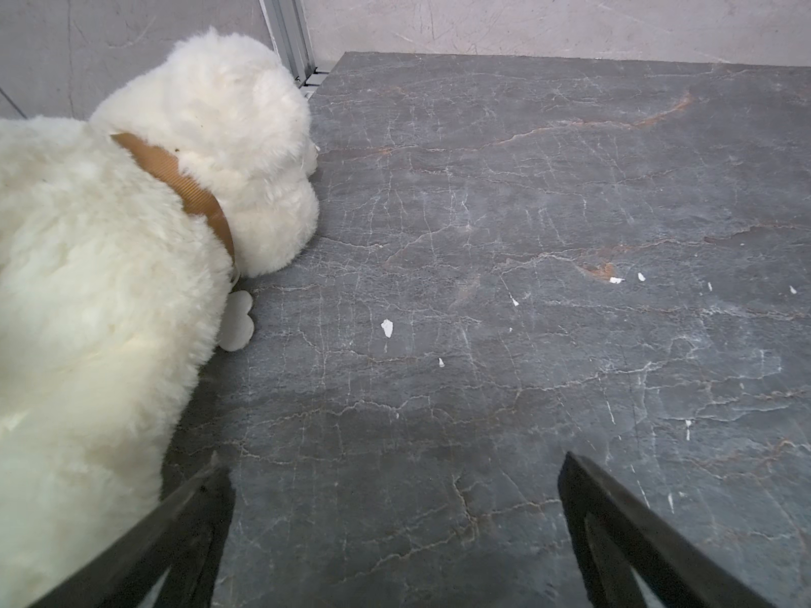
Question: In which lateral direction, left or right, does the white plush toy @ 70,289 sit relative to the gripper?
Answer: Left, I think.

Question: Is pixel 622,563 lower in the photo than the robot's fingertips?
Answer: Yes.

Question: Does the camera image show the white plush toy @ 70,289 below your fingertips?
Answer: No.

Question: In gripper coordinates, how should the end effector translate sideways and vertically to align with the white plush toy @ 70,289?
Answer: You'd move 10.7 cm left and 3.8 cm up.

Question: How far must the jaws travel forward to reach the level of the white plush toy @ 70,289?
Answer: 3.7 cm from the fingertips.

